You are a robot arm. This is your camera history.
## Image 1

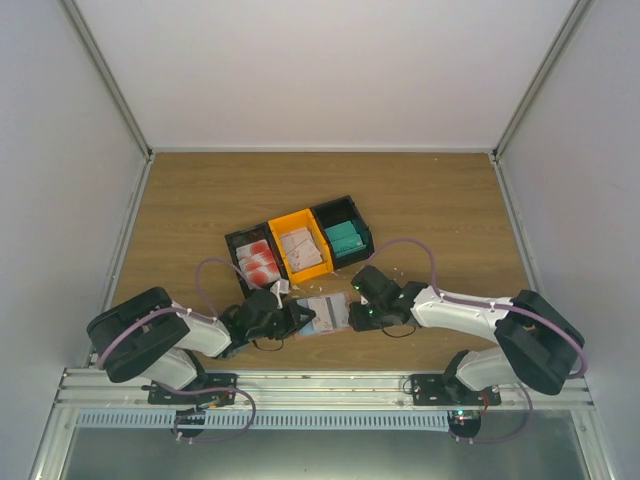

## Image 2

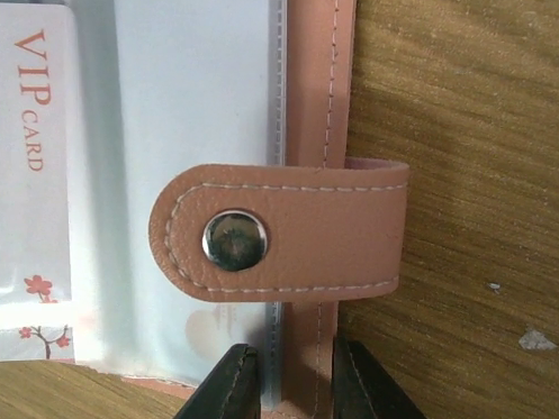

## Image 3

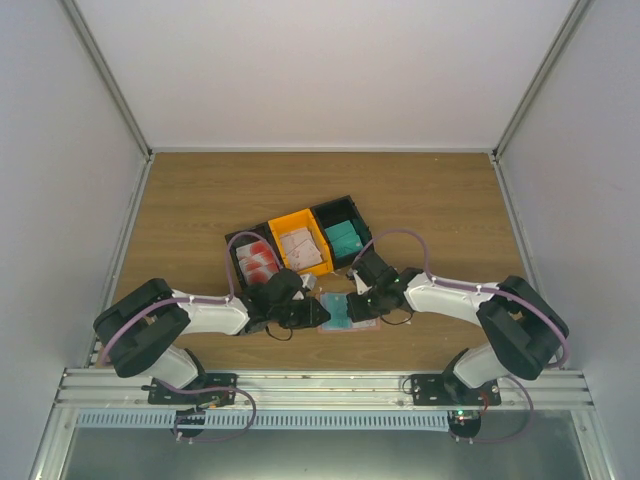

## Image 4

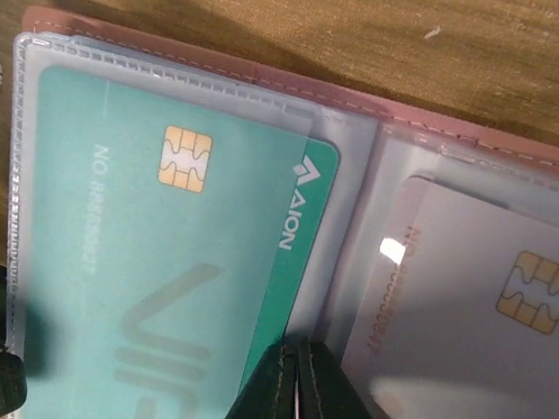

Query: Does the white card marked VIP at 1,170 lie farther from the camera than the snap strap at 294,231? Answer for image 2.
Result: yes
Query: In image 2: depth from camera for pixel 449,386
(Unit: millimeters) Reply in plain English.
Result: Approximately 88 millimeters.
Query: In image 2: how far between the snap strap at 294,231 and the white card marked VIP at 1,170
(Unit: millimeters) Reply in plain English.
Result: Just about 75 millimeters.
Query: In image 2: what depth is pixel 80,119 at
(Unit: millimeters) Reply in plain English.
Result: Depth: 98 millimeters.
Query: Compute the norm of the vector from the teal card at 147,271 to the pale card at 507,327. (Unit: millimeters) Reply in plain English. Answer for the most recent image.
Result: Somewhere around 67 millimeters.
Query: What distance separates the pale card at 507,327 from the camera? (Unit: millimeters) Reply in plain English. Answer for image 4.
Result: 69 millimeters or so.
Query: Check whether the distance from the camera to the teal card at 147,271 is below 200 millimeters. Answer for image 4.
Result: yes
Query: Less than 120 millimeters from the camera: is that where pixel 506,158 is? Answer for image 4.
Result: yes
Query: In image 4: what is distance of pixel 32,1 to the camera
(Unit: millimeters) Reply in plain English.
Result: Maybe 110 millimeters.
